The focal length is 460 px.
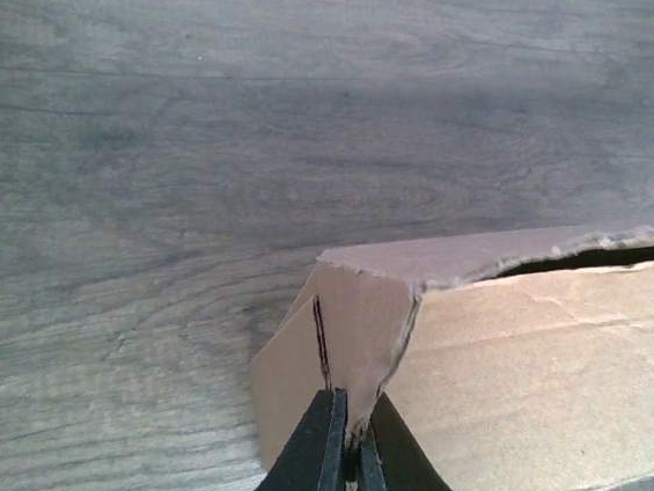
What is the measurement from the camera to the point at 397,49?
0.393 metres

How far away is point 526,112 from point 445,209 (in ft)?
0.468

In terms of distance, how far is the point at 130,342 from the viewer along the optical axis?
265mm

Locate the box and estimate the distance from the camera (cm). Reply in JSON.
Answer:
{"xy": [552, 374], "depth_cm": 12.2}

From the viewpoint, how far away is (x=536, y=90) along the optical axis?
0.421m

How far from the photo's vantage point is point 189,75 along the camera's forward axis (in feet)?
1.088

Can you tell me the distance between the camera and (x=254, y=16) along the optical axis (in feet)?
1.194

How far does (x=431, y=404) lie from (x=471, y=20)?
42.2cm

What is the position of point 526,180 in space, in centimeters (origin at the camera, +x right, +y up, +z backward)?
(17.1, 5.6, -38.2)

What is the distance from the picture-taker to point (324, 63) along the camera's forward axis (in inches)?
14.45

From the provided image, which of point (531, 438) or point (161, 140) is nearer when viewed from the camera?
point (531, 438)

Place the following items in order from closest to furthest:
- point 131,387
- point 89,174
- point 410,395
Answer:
point 410,395
point 131,387
point 89,174

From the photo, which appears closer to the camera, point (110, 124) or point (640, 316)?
point (640, 316)

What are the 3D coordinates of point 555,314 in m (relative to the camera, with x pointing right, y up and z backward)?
(0.065, -0.020, -0.126)

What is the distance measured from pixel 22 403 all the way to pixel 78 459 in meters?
0.041

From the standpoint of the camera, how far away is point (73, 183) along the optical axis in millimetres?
286

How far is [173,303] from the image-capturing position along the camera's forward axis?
277mm

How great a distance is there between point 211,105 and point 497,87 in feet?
0.842
